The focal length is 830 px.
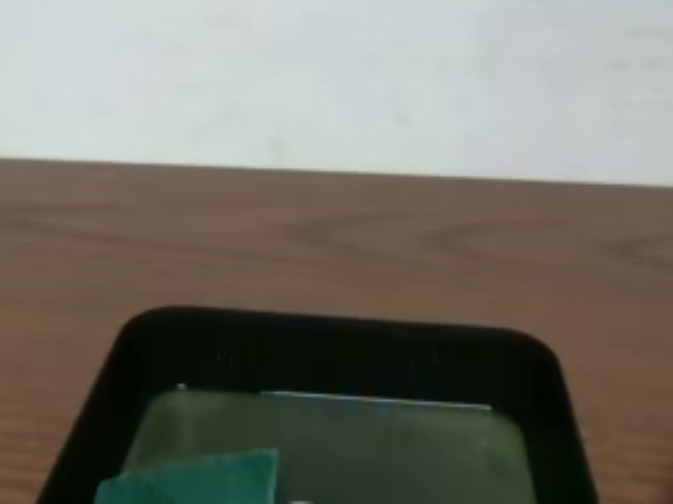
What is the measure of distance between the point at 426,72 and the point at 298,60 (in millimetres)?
85

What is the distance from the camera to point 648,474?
1.146 ft

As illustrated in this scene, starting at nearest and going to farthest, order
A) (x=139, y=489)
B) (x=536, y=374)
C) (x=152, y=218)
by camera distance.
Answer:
(x=139, y=489) → (x=536, y=374) → (x=152, y=218)

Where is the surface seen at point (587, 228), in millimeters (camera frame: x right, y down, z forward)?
(160, -14, 547)

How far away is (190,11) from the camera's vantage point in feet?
1.782

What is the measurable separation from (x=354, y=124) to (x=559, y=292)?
190mm

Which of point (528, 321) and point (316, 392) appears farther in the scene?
point (528, 321)

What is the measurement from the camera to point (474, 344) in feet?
1.213

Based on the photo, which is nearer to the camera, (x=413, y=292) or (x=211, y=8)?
(x=413, y=292)

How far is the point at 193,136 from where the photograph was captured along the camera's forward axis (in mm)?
588

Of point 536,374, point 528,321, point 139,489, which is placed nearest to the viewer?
point 139,489

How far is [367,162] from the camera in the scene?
59.7cm

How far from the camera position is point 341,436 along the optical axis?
35.9 cm

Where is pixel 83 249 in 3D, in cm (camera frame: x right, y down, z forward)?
(-15.4, -0.1, 49.7)

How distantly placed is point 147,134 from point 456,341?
1.026 ft

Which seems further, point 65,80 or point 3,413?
point 65,80

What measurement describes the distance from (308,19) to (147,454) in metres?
0.316

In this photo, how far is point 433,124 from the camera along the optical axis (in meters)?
0.582

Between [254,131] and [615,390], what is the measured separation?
304mm

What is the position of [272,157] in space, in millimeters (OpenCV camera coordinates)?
(-47, -67, 595)

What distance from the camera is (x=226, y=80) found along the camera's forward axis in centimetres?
56.6

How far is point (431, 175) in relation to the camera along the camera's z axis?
60.3 cm

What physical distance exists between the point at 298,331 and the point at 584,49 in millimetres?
305
